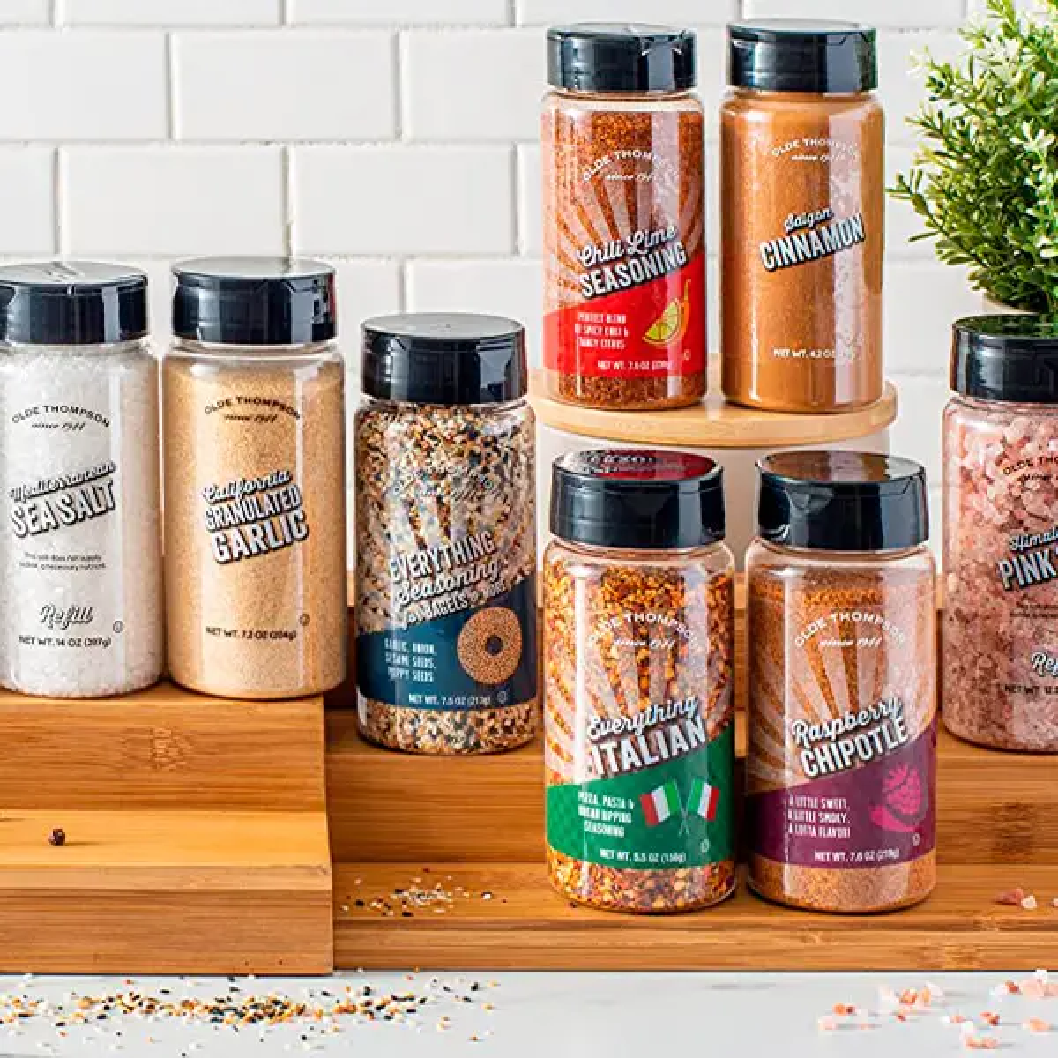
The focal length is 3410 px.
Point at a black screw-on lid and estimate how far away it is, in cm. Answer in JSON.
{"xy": [637, 499], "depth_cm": 108.2}
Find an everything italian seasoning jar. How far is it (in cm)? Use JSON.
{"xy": [639, 683], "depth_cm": 109.6}
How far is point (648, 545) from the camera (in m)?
1.086
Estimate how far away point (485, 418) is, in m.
1.145
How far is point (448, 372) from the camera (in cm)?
113.5
